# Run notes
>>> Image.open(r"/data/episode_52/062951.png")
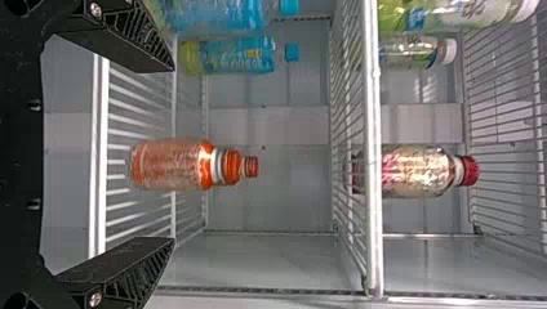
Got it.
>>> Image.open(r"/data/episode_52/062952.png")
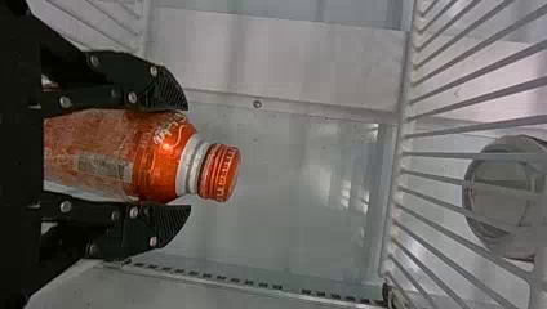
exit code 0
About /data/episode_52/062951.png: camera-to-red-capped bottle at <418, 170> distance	313 mm
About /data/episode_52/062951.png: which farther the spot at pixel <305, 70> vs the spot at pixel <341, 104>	the spot at pixel <305, 70>
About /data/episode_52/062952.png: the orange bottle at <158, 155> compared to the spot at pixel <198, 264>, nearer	the orange bottle at <158, 155>
